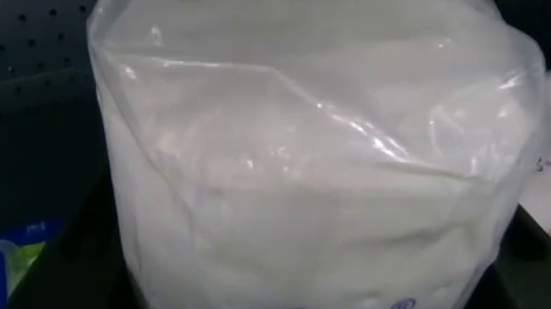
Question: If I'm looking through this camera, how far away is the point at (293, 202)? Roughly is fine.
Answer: 3 inches.

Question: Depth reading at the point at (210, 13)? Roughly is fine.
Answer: 3 inches.

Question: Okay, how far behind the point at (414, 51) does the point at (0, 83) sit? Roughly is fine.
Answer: 13 inches.

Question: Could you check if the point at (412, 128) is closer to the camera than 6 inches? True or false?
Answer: True.

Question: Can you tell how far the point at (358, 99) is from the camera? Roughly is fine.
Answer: 3 inches.

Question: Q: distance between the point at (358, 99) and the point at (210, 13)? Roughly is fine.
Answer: 1 inch.

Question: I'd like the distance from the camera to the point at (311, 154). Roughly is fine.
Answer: 3 inches.

